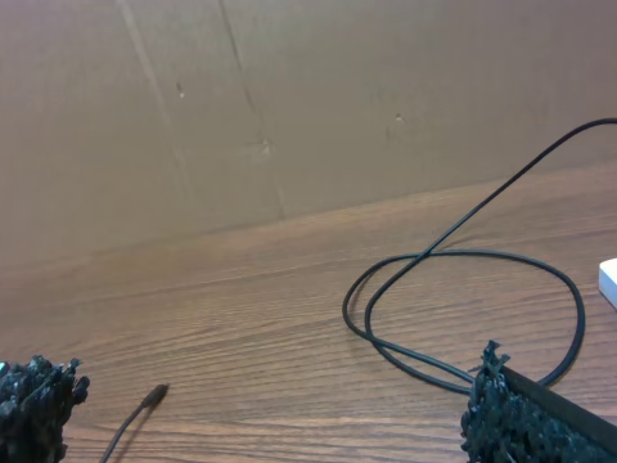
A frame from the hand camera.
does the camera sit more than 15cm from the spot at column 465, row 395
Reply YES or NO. YES
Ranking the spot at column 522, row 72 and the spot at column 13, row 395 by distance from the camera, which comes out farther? The spot at column 522, row 72
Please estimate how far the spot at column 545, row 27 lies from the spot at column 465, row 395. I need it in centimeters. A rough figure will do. 44cm
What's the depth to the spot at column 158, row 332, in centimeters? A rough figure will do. 46cm
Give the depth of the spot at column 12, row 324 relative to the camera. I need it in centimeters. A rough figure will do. 57cm
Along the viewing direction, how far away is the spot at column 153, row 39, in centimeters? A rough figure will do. 56cm
